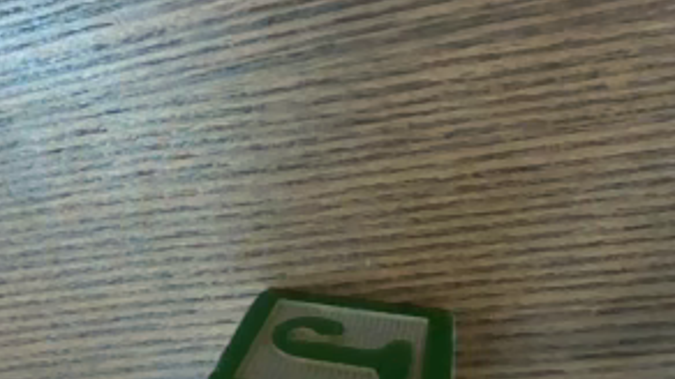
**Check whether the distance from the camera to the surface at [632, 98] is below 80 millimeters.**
No

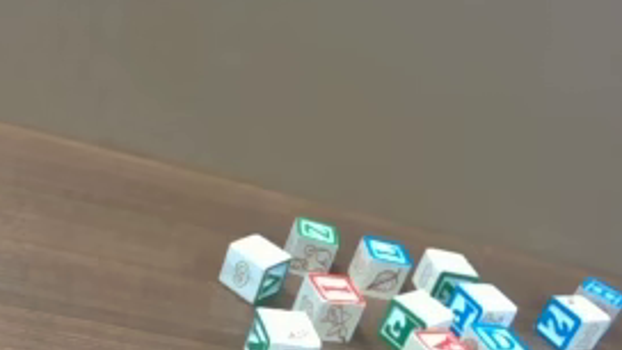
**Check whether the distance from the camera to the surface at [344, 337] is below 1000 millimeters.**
Yes

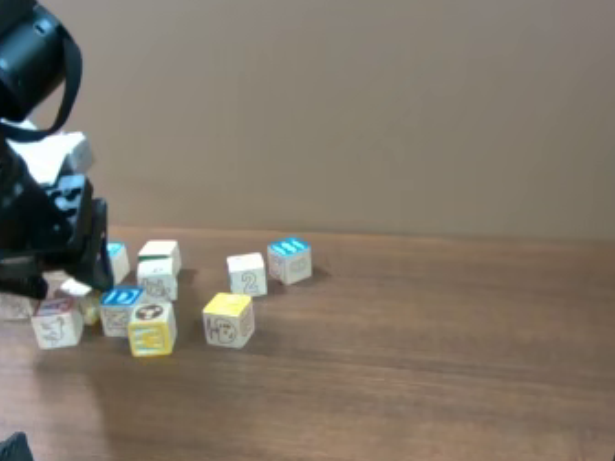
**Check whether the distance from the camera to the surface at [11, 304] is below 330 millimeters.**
No

